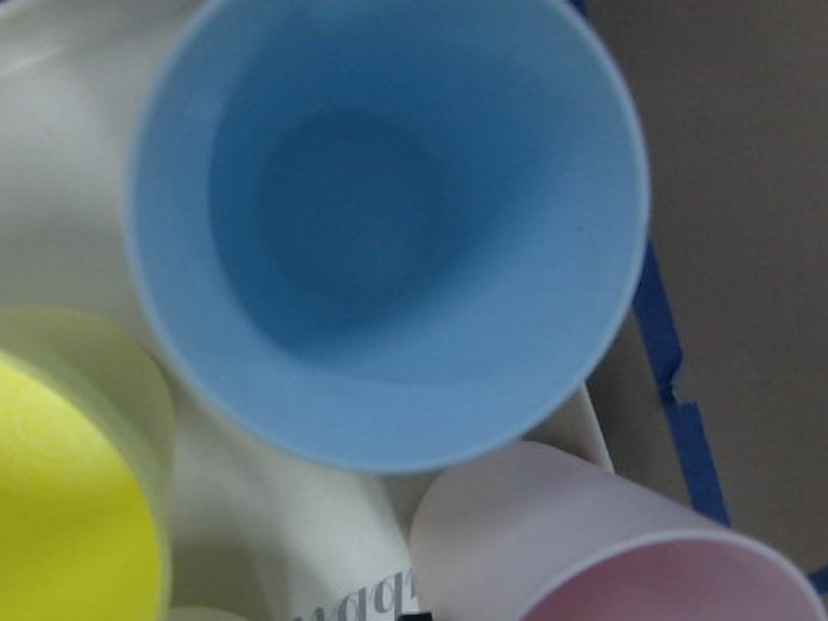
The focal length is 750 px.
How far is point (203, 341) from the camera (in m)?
0.116
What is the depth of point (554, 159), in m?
0.127
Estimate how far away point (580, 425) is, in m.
0.212
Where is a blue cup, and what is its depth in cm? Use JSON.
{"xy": [388, 198], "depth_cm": 18.2}
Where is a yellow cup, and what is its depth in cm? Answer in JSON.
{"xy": [21, 420], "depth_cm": 18.3}
